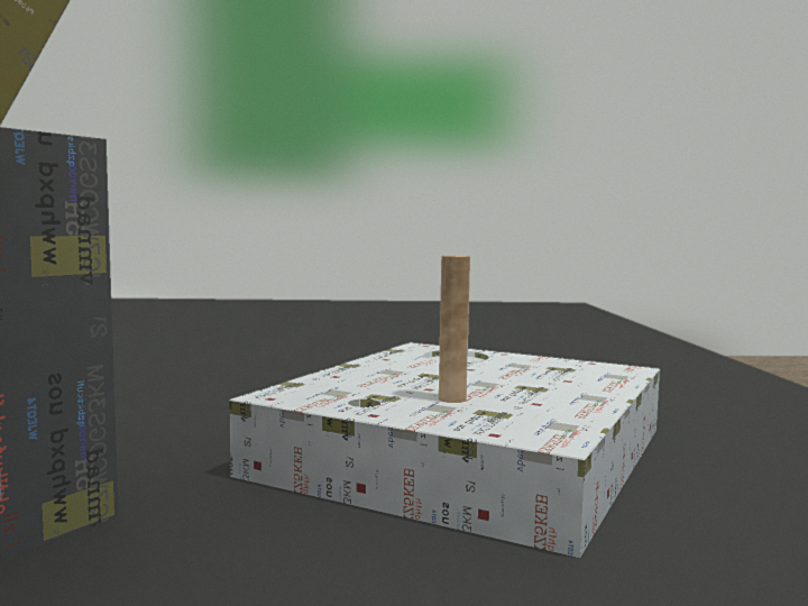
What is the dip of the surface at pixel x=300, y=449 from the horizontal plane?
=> About 90 deg.
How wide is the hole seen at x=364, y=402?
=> About 15 mm.
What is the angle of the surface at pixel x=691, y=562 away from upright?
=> About 90 deg.
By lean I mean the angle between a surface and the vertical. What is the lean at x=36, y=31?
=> About 0 deg.
